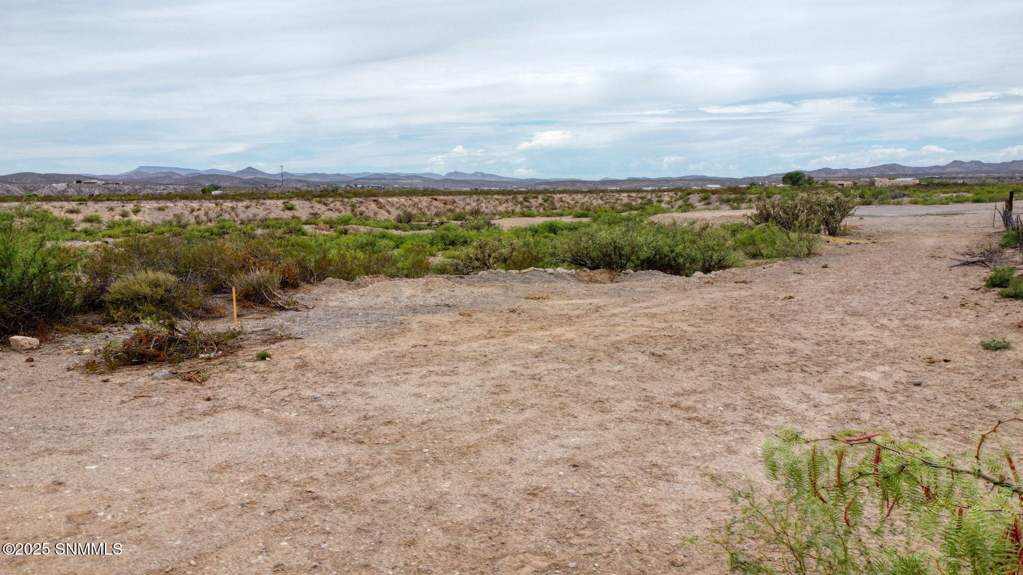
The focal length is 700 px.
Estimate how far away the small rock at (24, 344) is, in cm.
807.0
